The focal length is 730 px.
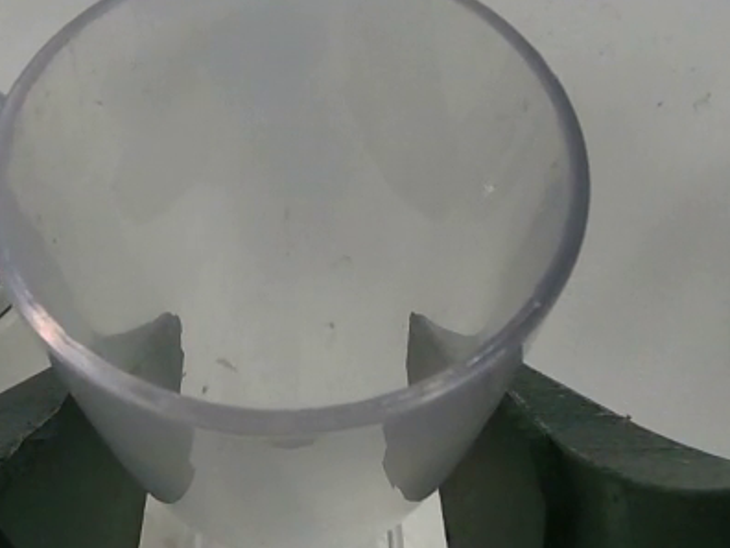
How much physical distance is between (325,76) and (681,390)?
10.46 inches

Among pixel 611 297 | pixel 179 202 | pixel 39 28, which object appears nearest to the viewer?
pixel 179 202

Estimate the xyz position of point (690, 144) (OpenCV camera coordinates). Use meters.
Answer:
(0.166, -0.067, 0.381)

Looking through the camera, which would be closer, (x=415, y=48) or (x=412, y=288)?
(x=415, y=48)

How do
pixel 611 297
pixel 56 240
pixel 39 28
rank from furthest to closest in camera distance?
1. pixel 39 28
2. pixel 611 297
3. pixel 56 240

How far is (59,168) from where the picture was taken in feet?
0.274

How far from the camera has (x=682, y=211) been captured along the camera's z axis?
0.361 m

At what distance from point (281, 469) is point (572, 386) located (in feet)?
0.849

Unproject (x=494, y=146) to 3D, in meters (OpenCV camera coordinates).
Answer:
(0.017, -0.017, 0.096)

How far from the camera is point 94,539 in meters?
0.095

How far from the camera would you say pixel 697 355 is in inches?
12.83

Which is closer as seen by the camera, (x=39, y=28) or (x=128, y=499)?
(x=128, y=499)

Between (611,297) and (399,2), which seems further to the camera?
(611,297)

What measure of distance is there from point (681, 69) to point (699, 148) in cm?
5.5

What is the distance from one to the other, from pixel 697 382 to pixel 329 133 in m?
0.263

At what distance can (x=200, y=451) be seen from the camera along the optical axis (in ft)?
0.230

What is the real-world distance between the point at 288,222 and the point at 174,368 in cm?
3.7

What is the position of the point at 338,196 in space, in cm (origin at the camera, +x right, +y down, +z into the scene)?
(-0.5, -1.3, 12.2)

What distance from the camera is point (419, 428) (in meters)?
0.073

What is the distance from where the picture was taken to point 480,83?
0.310 ft

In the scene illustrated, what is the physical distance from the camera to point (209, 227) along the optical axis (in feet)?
0.398

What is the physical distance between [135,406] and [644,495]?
0.043 meters

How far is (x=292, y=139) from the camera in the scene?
11.3cm
